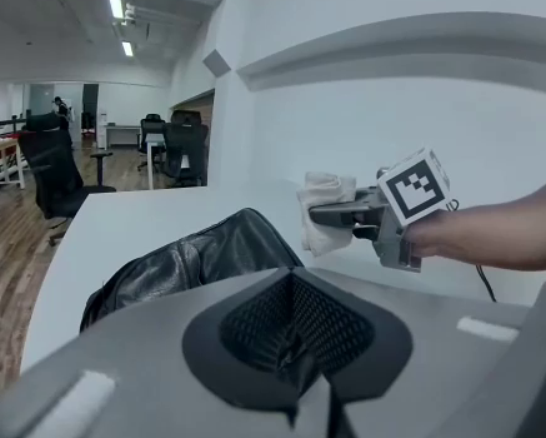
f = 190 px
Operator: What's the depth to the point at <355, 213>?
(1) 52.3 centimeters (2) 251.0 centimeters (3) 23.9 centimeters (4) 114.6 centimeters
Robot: (3) 23.9 centimeters
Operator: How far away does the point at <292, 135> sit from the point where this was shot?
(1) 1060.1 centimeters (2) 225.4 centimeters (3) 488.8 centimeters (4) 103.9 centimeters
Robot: (4) 103.9 centimeters
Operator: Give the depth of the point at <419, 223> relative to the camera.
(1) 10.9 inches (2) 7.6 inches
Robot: (2) 7.6 inches
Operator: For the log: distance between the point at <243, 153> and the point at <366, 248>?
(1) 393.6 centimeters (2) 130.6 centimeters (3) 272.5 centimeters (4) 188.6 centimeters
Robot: (2) 130.6 centimeters
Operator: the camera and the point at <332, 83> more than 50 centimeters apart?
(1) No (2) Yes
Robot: (2) Yes
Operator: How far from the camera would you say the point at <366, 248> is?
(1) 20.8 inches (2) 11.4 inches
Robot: (1) 20.8 inches
